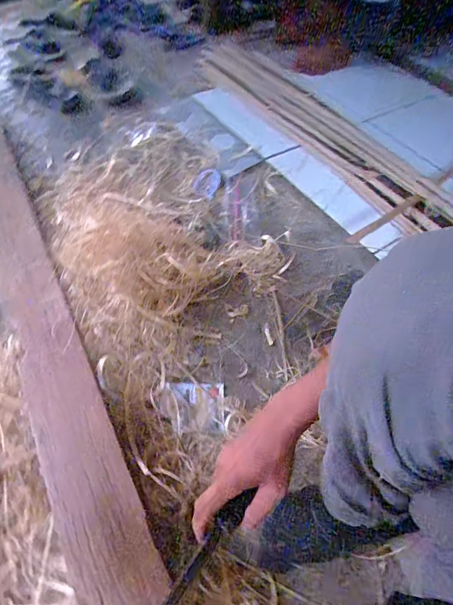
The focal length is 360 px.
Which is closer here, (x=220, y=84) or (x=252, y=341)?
(x=252, y=341)

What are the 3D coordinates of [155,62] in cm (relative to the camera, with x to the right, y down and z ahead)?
(-25.2, -84.8, 126.0)

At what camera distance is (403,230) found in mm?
797

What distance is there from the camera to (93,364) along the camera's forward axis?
61.7cm

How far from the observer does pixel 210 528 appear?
0.395m

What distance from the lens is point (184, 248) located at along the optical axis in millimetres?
768

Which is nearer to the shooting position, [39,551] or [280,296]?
[39,551]

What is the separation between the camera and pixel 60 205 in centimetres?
80.7

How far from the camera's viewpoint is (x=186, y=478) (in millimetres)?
549

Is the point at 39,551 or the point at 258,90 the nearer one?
the point at 39,551

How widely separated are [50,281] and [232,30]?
972mm

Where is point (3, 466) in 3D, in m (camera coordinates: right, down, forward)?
(-0.339, 0.250, 0.543)

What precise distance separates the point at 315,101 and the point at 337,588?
111.6 centimetres

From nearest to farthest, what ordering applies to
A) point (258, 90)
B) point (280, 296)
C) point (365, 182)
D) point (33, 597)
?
point (33, 597)
point (280, 296)
point (365, 182)
point (258, 90)

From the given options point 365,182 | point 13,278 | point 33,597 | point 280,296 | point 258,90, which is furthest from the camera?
point 258,90

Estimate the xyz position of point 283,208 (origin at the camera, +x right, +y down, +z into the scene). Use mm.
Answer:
(145, -238, 900)

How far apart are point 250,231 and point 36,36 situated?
1171mm

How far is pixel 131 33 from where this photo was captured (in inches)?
50.12

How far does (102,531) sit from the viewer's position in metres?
0.456

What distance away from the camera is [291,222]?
2.900 feet

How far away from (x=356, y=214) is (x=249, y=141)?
0.375 m

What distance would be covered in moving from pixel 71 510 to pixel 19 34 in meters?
1.623

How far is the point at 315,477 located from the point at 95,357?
0.418 meters
